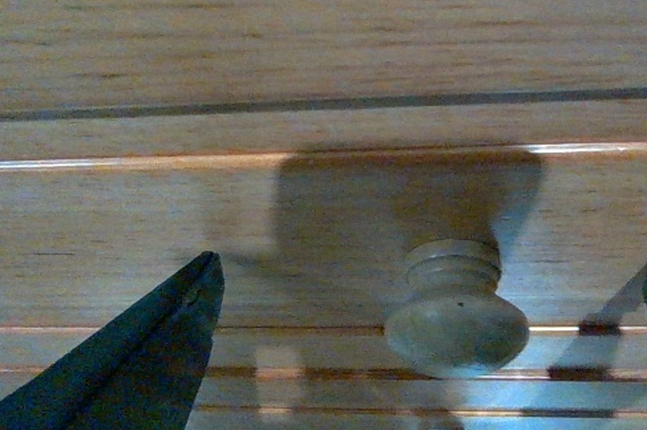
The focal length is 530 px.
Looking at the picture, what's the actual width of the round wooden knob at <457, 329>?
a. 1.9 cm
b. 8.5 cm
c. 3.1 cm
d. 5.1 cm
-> a.
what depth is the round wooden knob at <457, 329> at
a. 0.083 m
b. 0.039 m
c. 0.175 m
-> a.
